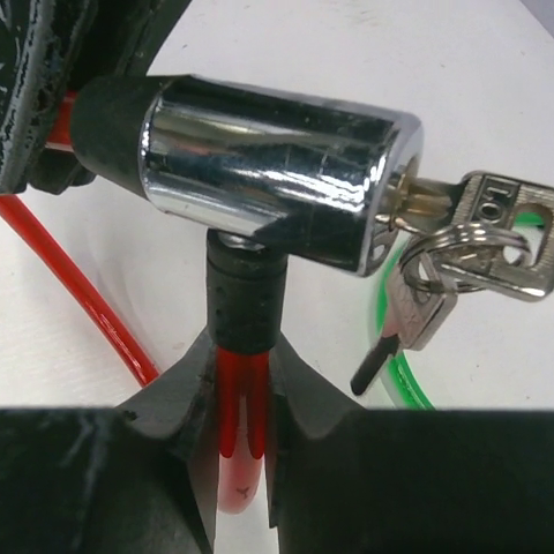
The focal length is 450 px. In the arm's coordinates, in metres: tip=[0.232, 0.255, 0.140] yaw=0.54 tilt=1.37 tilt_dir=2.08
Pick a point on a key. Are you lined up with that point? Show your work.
Key: at (416, 314)
Spot straight below the gripper: (243, 333)
Gap right in the image ~ 0.021 m
Gap up in the image ~ -0.021 m (as if seen from straight overhead; perspective puts the point's pixel above the landing spot)
Image right, in the arm's axes = (cos(yaw), sin(yaw)) = (cos(0.54), sin(0.54)) = (0.858, 0.514)
Image up, in the arm's axes = (-sin(yaw), cos(yaw)) = (-0.514, 0.858)
Move = gap right * image right + gap up * image up = 0.021 * (0.858, 0.514) + (-0.021) * (-0.514, 0.858) = (0.029, -0.007) m
New position = tip + move = (0.232, 0.255) + (0.029, -0.007) = (0.261, 0.248) m
Distance to move = sqrt(0.029**2 + (-0.007)**2) = 0.030 m
Lined up (within 0.02 m)? 0.030 >= 0.02, so no
